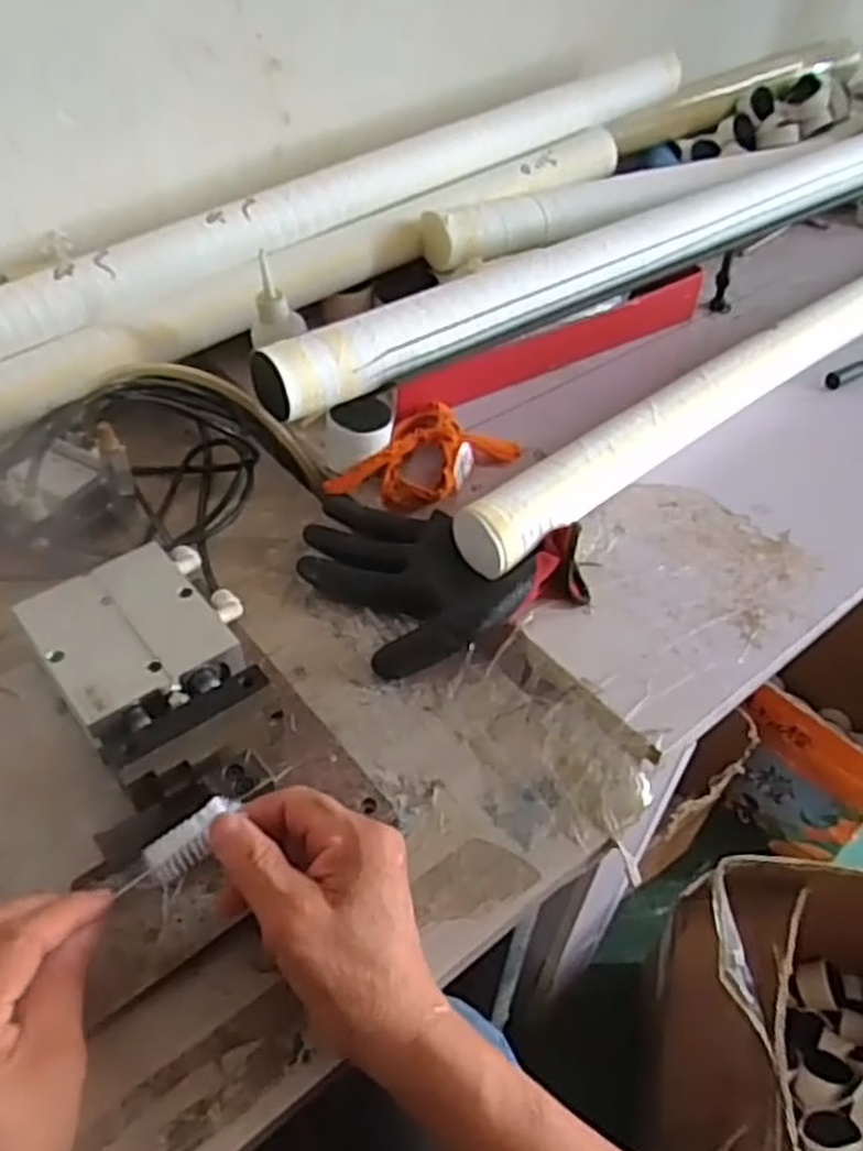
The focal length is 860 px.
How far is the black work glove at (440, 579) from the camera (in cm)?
57.9
